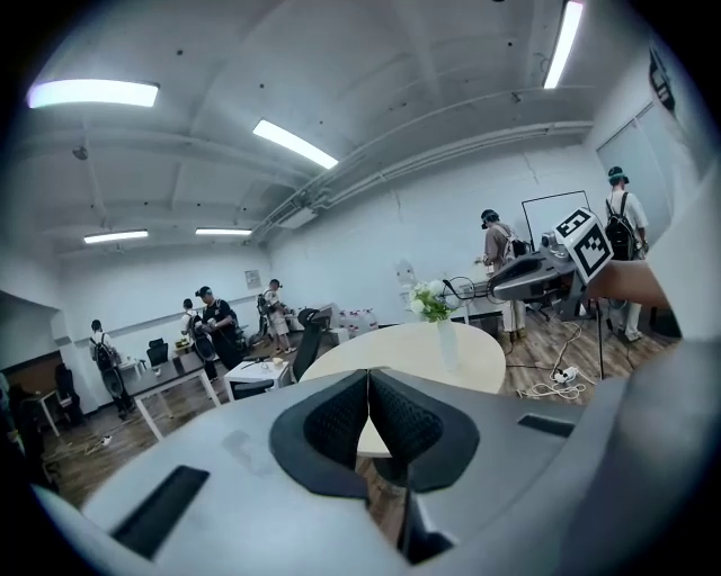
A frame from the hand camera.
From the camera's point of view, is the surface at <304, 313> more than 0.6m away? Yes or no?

yes

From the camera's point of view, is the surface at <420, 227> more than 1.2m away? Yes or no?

yes

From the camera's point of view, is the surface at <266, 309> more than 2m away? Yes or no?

yes

